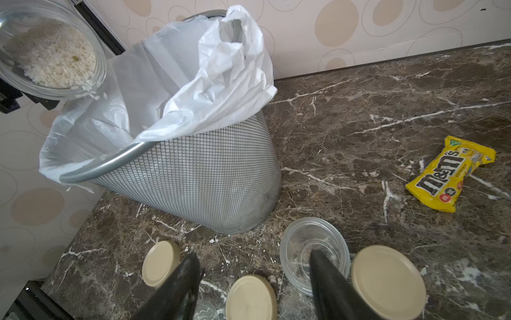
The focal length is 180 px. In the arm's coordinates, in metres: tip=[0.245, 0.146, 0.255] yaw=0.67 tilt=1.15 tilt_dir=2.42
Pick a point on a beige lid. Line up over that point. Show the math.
Beige lid: pixel (251, 298)
Going straight down, the gripper lands at: (304, 286)
Error right in the picture ~ -0.097 m
Error up in the picture ~ -0.008 m
Picture right, in the arm's axes = (cos(yaw), sin(yaw)) = (cos(0.67), sin(0.67)) = (0.784, 0.621)
Picture up, in the arm's axes = (-sin(yaw), cos(yaw)) = (-0.621, 0.784)
Move = error right * picture right + error up * picture up = -0.097 * (0.784, 0.621) + (-0.008) * (-0.621, 0.784) = (-0.071, -0.067) m
Target = tip + move = (0.245, 0.146) + (-0.071, -0.067) = (0.174, 0.079) m
Distance to move = sqrt((-0.071)**2 + (-0.067)**2) = 0.098 m
Lined up before moving (within 0.02 m)? 0.098 >= 0.02, so no
